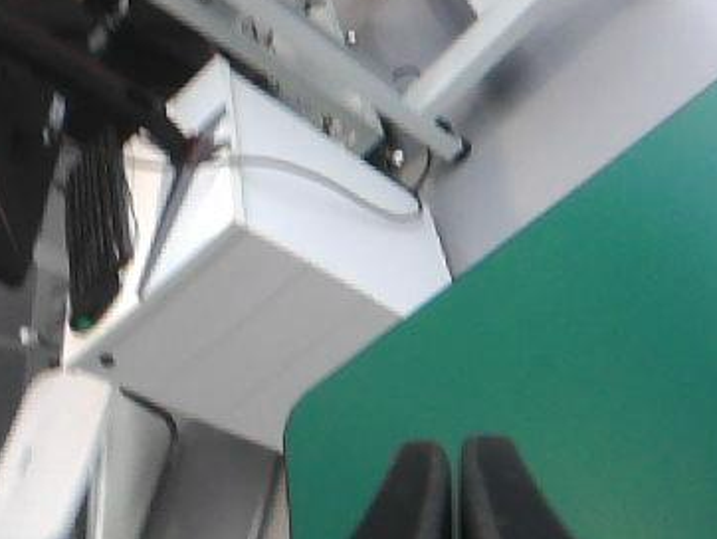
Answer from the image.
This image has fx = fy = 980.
- depth of the spot at pixel (311,179)
- 1.70 m
- depth of the spot at pixel (331,318)
- 1.61 m
- the spot at pixel (232,32) or the spot at pixel (353,28) nearer to camera
- the spot at pixel (232,32)
- is the camera less than 1 m away from the spot at pixel (571,50)
- no
- Distance of the spot at pixel (502,155) relative to the spot at pixel (353,28)?
- 0.86 m
- camera to the spot at pixel (502,155) distance pls
- 1.94 m
- How far off is the spot at pixel (650,62) from whoever took this picture?
- 1.73 m
